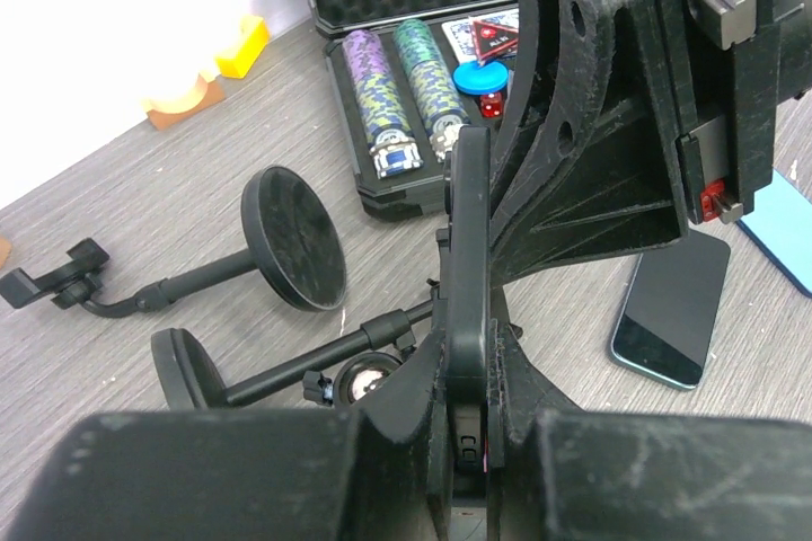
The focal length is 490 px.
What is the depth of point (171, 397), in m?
0.252
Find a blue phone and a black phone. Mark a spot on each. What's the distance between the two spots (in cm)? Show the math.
Blue phone: pixel (799, 237), depth: about 42.7 cm
Black phone: pixel (669, 312), depth: about 38.9 cm
Difference across the image: about 14.5 cm
Depth difference = 42.7 - 38.9 = 3.8 cm
Distance = sqrt(difference across the image^2 + depth difference^2) = sqrt(14.5^2 + 3.8^2) = 15.0 cm
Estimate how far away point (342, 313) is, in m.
0.397
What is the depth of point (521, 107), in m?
0.160
